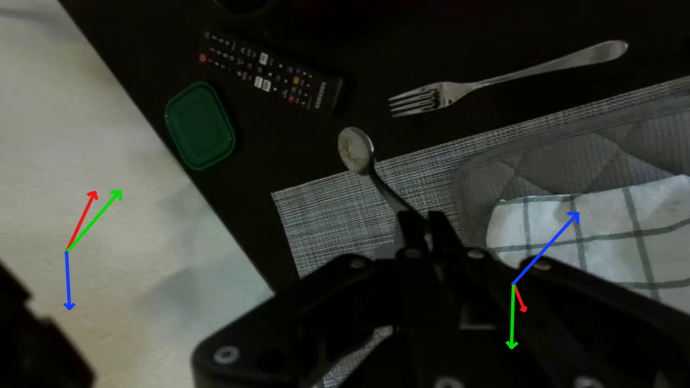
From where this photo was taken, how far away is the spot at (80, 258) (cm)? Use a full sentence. The distance between the camera and the spot at (80, 258) comes out to 36.0 cm.
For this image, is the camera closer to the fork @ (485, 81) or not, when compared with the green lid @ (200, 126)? yes
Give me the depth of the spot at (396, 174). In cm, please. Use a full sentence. The camera is separated from the spot at (396, 174) by 38.9 cm.
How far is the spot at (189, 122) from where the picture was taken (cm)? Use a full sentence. From the lens, the spot at (189, 122) is about 48.1 cm away.
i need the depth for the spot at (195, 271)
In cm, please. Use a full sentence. In camera coordinates, the spot at (195, 271) has a depth of 43.9 cm.
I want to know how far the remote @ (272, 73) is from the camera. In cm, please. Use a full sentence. The camera is separated from the remote @ (272, 73) by 39.6 cm.
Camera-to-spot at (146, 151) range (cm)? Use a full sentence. Seen from the camera, the spot at (146, 151) lies at a depth of 48.9 cm.
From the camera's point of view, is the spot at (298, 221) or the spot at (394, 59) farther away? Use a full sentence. Of the spot at (394, 59) and the spot at (298, 221), the camera is farther from the spot at (298, 221).
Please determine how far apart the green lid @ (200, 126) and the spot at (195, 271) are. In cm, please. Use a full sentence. Between the green lid @ (200, 126) and the spot at (195, 271), the distance is 17.1 cm.
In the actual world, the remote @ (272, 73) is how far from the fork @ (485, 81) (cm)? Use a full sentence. The fork @ (485, 81) lies at a distance from the remote @ (272, 73) of about 20.3 cm.
